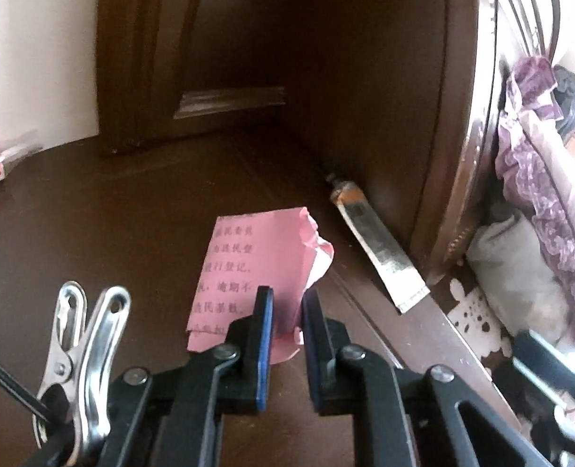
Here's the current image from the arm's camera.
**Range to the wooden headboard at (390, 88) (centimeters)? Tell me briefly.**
Estimated at 17 centimeters.

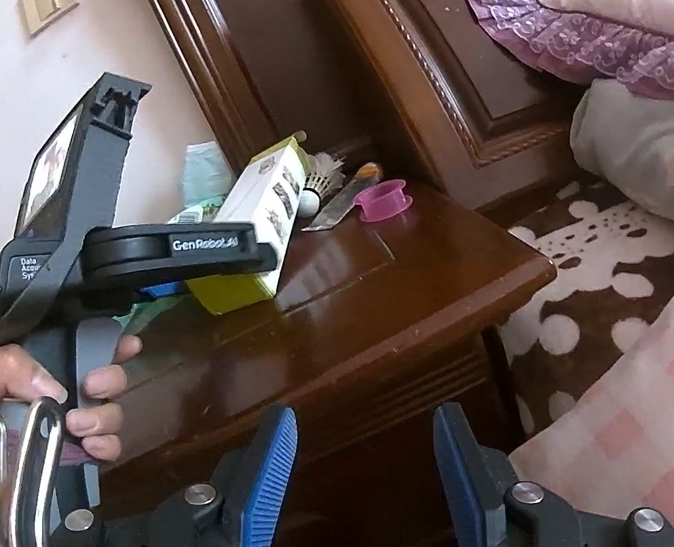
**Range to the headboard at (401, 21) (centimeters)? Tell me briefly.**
Estimated at 34 centimeters.

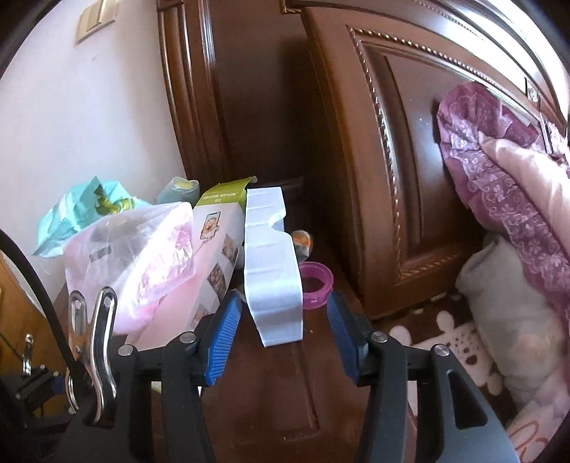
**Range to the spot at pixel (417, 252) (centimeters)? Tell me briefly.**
Estimated at 19 centimeters.

